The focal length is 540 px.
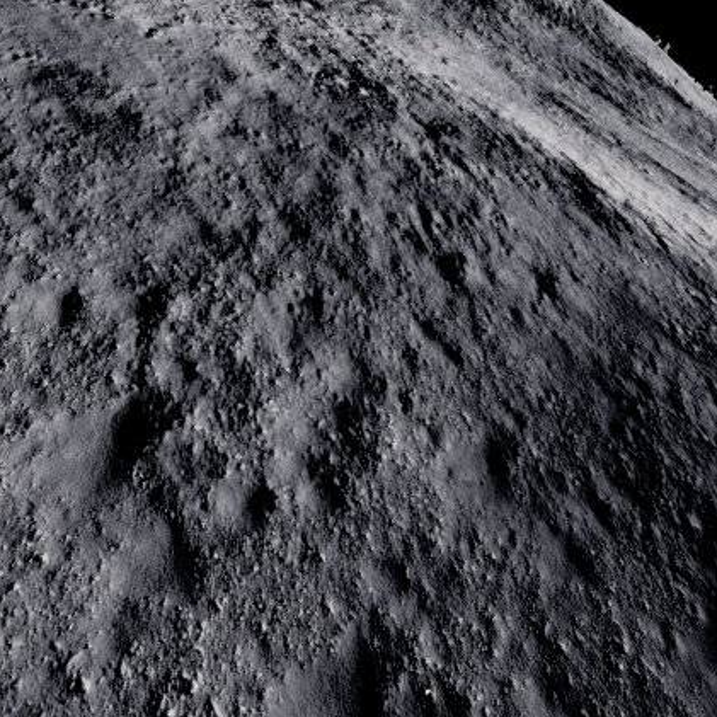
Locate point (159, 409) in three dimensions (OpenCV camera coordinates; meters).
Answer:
(-2.78, 0.67, 7.61)

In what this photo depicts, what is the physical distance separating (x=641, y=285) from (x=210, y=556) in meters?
14.6

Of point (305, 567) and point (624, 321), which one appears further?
point (624, 321)

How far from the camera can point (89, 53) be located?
12478mm

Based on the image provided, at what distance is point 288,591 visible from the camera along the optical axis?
692cm

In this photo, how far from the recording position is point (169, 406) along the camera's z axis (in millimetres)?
7700

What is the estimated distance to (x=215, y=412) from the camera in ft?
26.0

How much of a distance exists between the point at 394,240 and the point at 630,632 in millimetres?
8423

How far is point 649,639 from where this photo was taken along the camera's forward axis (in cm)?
845

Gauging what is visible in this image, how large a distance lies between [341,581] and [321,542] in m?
0.53

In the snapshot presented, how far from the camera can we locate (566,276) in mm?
14751

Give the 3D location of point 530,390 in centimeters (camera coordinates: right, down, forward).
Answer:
(337, 57, 1103)

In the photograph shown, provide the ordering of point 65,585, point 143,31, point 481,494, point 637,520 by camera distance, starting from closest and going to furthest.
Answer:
1. point 65,585
2. point 481,494
3. point 637,520
4. point 143,31

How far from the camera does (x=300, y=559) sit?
7.21 metres

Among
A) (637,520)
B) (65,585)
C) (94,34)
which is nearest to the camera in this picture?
(65,585)

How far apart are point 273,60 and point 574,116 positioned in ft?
99.1

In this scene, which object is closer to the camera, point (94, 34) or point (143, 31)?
point (94, 34)

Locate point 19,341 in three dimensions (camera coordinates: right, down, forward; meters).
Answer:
(-4.65, -0.26, 7.31)

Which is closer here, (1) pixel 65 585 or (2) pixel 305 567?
(1) pixel 65 585

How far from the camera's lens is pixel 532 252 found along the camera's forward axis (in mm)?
14965

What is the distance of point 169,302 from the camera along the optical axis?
8768 millimetres

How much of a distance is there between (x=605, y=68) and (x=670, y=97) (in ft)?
34.1

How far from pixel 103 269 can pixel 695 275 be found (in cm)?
1859
